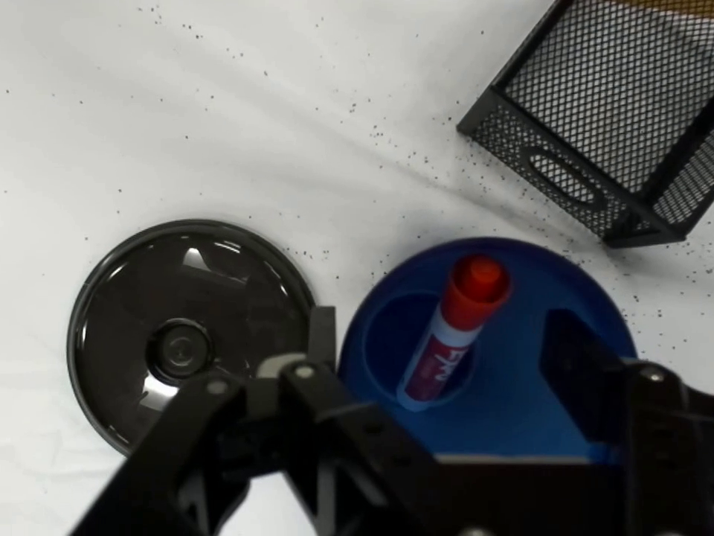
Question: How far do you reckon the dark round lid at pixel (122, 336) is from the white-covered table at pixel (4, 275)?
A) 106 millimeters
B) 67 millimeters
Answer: B

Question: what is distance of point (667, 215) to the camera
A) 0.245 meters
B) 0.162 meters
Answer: A

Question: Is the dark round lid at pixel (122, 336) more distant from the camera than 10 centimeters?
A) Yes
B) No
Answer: A

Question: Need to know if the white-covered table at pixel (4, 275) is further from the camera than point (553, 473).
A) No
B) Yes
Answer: B

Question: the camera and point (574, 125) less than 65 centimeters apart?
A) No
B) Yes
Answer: B

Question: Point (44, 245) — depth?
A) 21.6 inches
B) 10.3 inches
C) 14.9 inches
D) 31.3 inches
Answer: B

